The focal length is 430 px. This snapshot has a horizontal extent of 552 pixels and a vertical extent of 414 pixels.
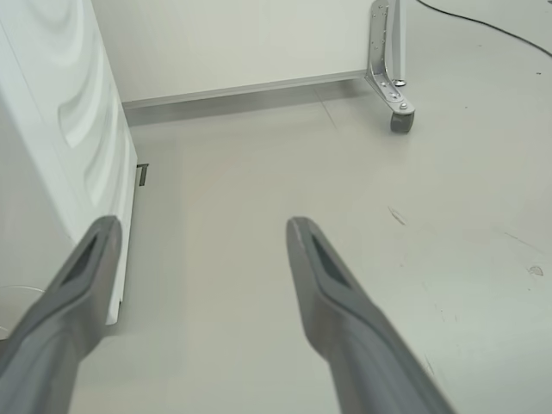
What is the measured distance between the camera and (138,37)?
33.30 inches

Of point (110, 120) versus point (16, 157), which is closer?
point (16, 157)

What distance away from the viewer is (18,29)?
35.1cm

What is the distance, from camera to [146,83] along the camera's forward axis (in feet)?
3.003

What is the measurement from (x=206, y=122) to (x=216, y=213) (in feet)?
1.111

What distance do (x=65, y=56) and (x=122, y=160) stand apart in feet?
0.856

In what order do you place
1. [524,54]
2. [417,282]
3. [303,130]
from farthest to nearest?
[524,54] → [303,130] → [417,282]

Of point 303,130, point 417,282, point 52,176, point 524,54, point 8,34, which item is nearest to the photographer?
point 8,34

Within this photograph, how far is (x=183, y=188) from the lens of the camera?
2.651 feet

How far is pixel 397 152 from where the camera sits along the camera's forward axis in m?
0.874

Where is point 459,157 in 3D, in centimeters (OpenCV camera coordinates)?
(32.8, -9.2, 85.4)

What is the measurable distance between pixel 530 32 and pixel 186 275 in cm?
120.4

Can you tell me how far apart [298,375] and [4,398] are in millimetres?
503

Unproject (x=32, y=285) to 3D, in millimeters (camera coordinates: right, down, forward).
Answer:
(-287, 96, 463)

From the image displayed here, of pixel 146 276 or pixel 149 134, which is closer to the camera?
pixel 146 276

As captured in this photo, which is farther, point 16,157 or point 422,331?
point 422,331

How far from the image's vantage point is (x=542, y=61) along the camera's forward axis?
3.746 ft

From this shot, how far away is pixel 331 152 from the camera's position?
0.884 meters

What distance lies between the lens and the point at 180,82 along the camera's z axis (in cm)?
93.3

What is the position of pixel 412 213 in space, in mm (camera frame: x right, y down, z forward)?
(213, 9, 743)

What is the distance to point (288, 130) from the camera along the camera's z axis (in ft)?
3.149

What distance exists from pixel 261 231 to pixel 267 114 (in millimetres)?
394

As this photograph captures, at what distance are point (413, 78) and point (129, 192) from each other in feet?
2.499
